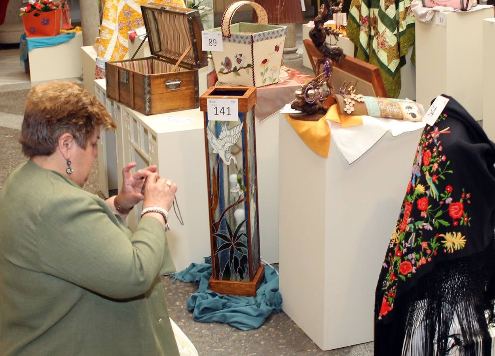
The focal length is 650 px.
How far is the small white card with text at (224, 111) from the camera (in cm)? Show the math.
Edge pixels: (207, 109), (238, 109)
Physical span ≈ 14.3 cm
Apparent span = 238 - 207 = 31 px
Distance = focal length × physical span / apparent span = 650 × 14.3 / 31 = 299.8 cm
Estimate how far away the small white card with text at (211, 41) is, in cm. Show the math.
Edge pixels: (201, 41), (222, 41)
Physical span ≈ 11.0 cm
Apparent span = 222 - 201 = 21 px
Distance = focal length × physical span / apparent span = 650 × 11.0 / 21 = 340.5 cm
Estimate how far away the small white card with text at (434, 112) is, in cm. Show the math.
Edge pixels: (444, 96), (426, 124)
Physical span ≈ 10.1 cm
Apparent span = √((444 - 426)² + (124 - 96)²) = 33 px
Distance = focal length × physical span / apparent span = 650 × 10.1 / 33 = 198.9 cm
